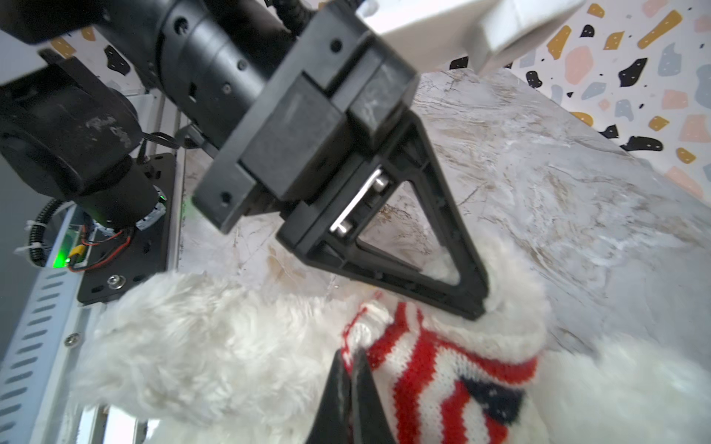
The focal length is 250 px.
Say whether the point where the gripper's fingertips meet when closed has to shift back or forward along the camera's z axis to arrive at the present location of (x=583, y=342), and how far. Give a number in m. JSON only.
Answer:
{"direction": "forward", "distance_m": 0.147}

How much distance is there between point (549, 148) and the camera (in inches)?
16.73

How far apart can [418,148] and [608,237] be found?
1.261 ft

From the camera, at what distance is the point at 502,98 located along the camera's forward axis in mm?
521

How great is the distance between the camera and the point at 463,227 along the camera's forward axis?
0.323 ft

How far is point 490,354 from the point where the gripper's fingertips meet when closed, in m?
0.058

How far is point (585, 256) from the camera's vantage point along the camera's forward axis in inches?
11.81

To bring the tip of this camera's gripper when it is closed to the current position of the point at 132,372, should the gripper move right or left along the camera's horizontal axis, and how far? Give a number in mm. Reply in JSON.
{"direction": "left", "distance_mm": 81}

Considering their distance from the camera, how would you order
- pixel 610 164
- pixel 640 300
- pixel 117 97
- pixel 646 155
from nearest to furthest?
pixel 117 97 → pixel 640 300 → pixel 610 164 → pixel 646 155

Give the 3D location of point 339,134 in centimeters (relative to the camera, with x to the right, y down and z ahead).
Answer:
(-0.3, -2.2, 6.8)

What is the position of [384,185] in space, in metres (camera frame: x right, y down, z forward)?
(0.013, -0.012, 0.093)

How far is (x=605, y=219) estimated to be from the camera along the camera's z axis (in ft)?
1.107

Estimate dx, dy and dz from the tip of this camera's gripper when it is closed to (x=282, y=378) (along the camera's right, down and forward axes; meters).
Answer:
(-0.027, 0.011, 0.008)

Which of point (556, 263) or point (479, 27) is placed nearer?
point (479, 27)

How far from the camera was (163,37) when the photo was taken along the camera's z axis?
91 mm

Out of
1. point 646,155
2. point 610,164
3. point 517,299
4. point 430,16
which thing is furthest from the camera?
point 646,155

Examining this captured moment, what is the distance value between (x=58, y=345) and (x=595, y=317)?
0.507m

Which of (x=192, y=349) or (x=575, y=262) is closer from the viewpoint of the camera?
(x=192, y=349)

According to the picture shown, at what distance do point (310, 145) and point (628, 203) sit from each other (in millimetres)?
501

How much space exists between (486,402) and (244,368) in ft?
0.319

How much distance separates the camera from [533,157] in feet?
1.340

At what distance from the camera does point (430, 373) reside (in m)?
0.095

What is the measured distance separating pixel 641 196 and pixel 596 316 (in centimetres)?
23.9

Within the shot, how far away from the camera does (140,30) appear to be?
0.296 ft

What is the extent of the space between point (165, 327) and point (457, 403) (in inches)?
4.65

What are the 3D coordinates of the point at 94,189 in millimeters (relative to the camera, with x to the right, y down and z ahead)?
(-239, -26, 234)

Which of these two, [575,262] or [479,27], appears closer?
[479,27]
